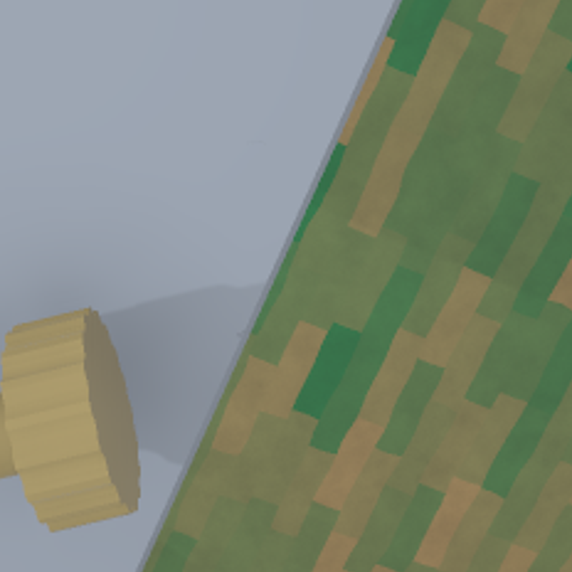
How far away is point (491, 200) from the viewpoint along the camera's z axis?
122.8cm

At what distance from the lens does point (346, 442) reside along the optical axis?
131.7 cm

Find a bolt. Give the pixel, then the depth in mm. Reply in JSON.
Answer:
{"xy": [45, 425], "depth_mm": 195}

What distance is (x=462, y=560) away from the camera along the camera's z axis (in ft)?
4.566

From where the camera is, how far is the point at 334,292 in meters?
1.247

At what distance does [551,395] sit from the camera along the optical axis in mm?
1322

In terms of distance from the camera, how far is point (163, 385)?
0.798ft
